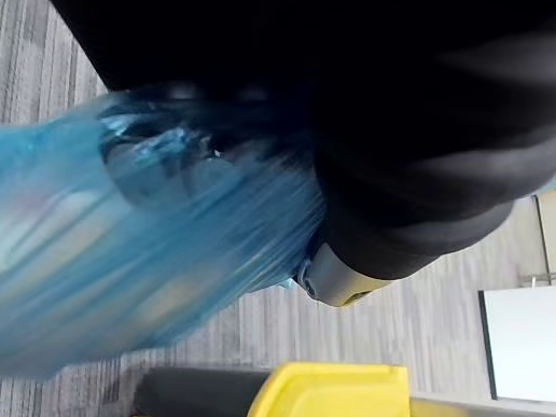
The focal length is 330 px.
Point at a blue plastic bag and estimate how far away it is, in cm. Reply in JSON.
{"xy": [106, 225], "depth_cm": 8.3}
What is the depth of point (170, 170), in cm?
8.4
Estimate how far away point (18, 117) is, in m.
0.571
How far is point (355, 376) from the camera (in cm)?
44.8
